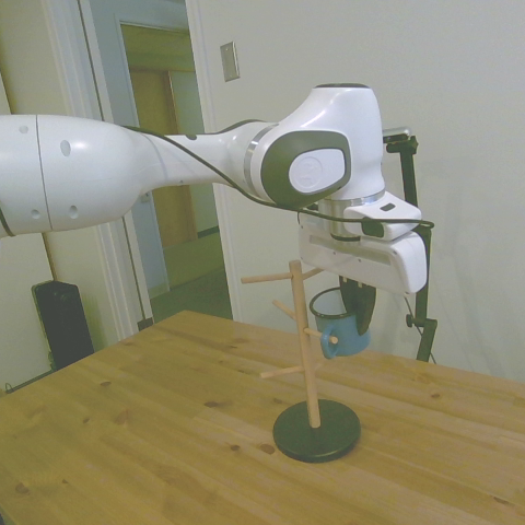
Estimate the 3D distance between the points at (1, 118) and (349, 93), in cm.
34.6
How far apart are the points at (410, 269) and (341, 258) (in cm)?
10.8
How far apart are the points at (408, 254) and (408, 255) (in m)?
0.001
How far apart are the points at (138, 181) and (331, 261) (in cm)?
30.4
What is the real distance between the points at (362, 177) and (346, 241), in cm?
8.8
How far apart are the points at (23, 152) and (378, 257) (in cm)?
40.7
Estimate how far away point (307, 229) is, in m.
0.63
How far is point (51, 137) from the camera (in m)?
0.37
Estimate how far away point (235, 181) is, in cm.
55.3
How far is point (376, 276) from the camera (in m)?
0.56
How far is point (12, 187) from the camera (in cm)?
35.9
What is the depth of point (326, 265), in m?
0.63
